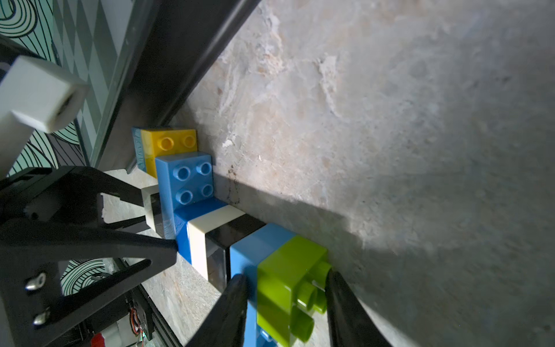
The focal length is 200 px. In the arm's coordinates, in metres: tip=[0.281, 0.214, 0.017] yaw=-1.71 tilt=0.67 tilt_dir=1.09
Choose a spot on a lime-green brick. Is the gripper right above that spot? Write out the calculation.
Lime-green brick: pixel (279, 288)
Where the gripper would land: (284, 282)
Error right in the picture ≈ 0.004 m
Error up in the picture ≈ 0.006 m (as if seen from straight overhead; perspective puts the point's pixel below the landing spot)
Picture right, in the arm's axes = (cos(yaw), sin(yaw)) = (cos(-1.71), sin(-1.71)) = (-0.139, -0.990)
Picture up, in the arm's axes = (-sin(yaw), cos(yaw)) = (0.990, -0.139)
Move = error right × picture right + error up × picture up = 0.004 × (-0.139, -0.990) + 0.006 × (0.990, -0.139) = (0.005, -0.005) m
New position = tip + move = (0.281, 0.214) + (0.005, -0.005) = (0.286, 0.209) m
Length of the move = √(0.005² + (-0.005)²) = 0.007 m
Lined up (within 0.02 m)? 0.007 < 0.02, so yes
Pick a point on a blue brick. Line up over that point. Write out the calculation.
Blue brick: pixel (137, 148)
Where the gripper would land: (284, 282)
Error right in the picture ≈ -0.143 m
Error up in the picture ≈ 0.050 m
Picture right, in the arm's axes = (cos(yaw), sin(yaw)) = (cos(-1.71), sin(-1.71)) = (-0.139, -0.990)
Picture up, in the arm's axes = (-sin(yaw), cos(yaw)) = (0.990, -0.139)
Move = error right × picture right + error up × picture up = -0.143 × (-0.139, -0.990) + 0.050 × (0.990, -0.139) = (0.069, 0.135) m
New position = tip + move = (0.281, 0.214) + (0.069, 0.135) = (0.350, 0.349) m
Length of the move = √(0.069² + 0.135²) = 0.152 m
Lined up to begin with (within 0.02 m)? 0.152 ≥ 0.02, so no
